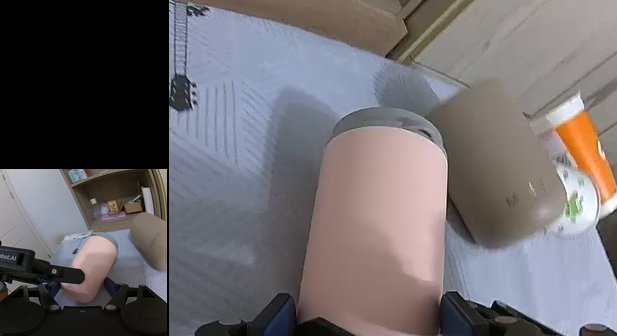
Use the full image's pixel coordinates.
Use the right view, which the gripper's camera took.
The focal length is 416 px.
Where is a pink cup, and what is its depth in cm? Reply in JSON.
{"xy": [376, 224], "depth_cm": 15.5}
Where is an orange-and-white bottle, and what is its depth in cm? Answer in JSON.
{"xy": [581, 152], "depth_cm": 40.3}
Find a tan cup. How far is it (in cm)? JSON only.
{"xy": [498, 163], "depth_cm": 24.8}
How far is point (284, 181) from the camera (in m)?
0.212
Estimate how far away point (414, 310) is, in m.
0.146
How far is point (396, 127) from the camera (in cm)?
17.4
